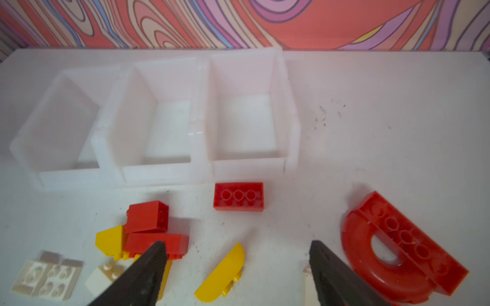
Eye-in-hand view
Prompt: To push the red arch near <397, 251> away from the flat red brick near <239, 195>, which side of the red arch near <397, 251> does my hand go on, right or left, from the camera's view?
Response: left

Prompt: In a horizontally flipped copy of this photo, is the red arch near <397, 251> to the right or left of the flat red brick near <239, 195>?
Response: left

